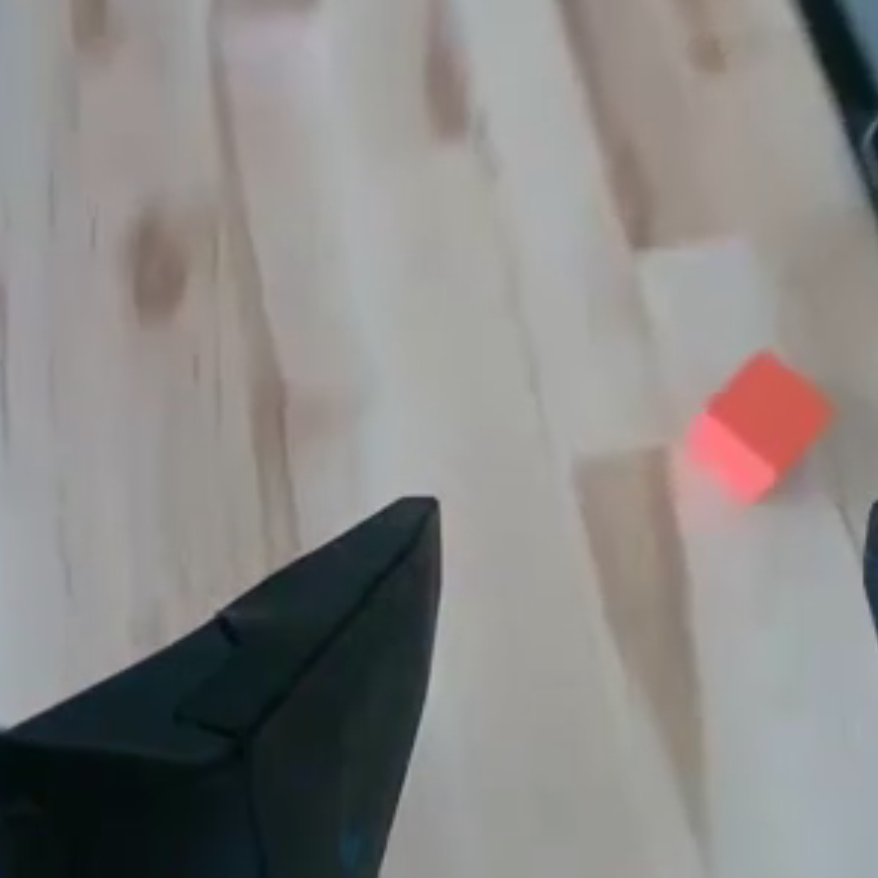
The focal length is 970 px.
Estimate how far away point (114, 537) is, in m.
0.282
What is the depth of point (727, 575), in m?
0.299
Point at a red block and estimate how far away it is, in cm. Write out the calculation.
Pixel: (757, 421)
Edges: (711, 394), (798, 466)
Size in the image = sqrt((798 - 711)^2 + (466 - 394)^2) = 113 px
Physical size ≈ 3.3 cm
Depth = focal length * physical size / size in the image = 970 * 3.3 / 113 = 28.3 cm
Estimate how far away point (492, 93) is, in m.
0.353
